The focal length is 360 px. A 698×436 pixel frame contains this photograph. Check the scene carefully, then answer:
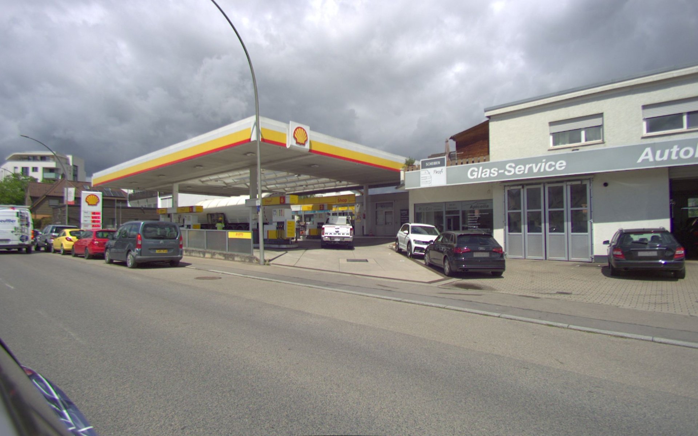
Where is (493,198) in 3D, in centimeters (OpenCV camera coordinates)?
(784, -94, 1903)

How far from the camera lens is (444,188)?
20.9 m

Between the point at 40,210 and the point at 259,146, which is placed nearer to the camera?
the point at 259,146

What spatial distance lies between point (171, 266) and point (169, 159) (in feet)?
29.1

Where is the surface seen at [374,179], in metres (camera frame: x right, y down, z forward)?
(2.40, -2.82, 28.11)

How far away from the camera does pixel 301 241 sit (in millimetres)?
28703

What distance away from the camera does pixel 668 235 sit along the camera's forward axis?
11323 mm

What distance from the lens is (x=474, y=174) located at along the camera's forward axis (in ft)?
58.1

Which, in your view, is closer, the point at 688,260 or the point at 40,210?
the point at 688,260

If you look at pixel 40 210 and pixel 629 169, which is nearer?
pixel 629 169

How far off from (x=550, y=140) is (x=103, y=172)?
31315mm

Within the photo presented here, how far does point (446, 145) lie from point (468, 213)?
5187mm

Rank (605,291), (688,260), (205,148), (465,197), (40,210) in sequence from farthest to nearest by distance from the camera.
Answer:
(40,210) > (465,197) > (205,148) > (688,260) > (605,291)

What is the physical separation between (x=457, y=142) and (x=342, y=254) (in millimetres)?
8762

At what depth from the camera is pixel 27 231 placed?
20838 mm

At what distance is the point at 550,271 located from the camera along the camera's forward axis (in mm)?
12531

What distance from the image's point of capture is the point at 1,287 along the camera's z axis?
8.98 meters

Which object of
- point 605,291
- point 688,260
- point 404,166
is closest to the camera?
point 605,291

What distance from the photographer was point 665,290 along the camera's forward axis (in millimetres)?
8690

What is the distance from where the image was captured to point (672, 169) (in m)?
13.9

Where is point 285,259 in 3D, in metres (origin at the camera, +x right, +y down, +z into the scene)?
(-2.55, 1.85, 16.08)

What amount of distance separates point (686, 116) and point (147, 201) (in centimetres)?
5772

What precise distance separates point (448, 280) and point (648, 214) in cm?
972
